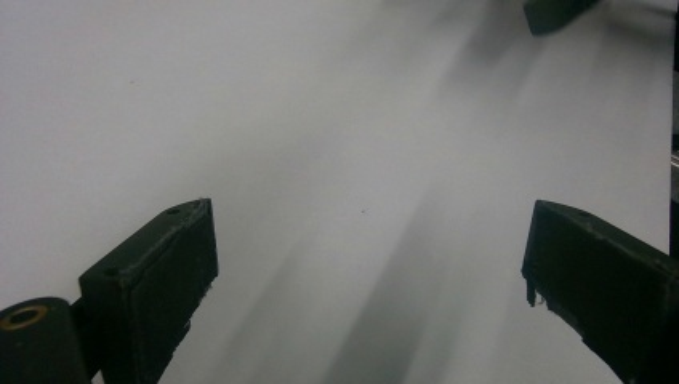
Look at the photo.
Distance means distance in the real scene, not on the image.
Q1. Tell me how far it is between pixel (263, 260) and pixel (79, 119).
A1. ~4.2 in

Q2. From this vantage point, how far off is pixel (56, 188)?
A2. ~5.4 in

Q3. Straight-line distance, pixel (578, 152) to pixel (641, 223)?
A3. ~1.7 in

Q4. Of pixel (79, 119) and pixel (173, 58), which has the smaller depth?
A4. pixel (79, 119)

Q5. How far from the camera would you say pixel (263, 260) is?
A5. ~5.3 in

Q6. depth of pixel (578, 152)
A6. ~7.3 in

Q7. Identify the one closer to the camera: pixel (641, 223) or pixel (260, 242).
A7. pixel (260, 242)

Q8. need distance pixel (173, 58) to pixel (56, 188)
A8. ~3.3 in

